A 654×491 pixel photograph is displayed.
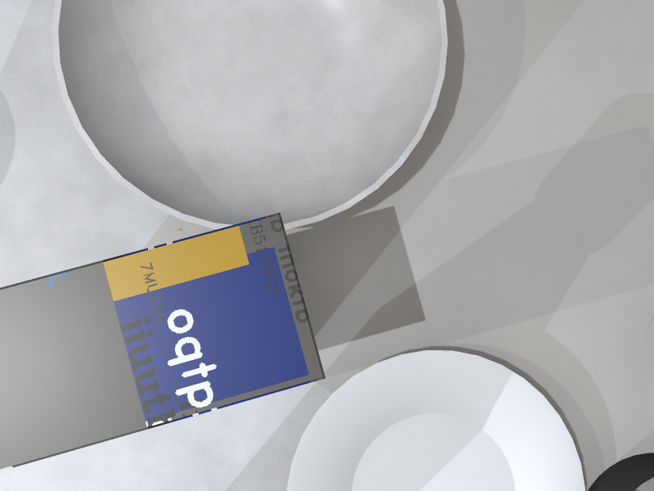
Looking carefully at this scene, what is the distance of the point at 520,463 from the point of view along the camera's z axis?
1.452 ft

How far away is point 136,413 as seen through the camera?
0.281 m

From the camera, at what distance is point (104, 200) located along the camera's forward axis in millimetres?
444

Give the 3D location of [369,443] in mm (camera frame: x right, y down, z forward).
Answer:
(23, 105, 440)

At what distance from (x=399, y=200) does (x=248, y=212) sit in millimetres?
87

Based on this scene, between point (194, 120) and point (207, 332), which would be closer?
point (207, 332)

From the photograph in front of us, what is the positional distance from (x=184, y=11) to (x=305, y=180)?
0.372ft

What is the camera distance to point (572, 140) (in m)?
0.460

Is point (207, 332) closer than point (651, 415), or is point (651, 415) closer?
point (207, 332)

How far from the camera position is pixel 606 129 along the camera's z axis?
462mm

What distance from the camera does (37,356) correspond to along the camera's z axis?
280mm

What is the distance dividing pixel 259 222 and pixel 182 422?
19.1cm

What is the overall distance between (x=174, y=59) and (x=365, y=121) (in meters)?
0.108

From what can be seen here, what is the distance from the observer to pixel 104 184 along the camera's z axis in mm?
444

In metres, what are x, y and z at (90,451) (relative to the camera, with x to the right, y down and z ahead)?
(-0.125, 0.108, 0.436)

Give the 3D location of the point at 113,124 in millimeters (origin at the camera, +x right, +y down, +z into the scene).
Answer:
(-108, -61, 419)

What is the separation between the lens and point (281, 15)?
449 millimetres

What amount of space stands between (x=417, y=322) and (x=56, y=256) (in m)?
0.196

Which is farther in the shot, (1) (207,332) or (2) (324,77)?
(2) (324,77)

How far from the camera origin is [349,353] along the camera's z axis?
0.446m

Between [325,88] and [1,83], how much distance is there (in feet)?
0.570
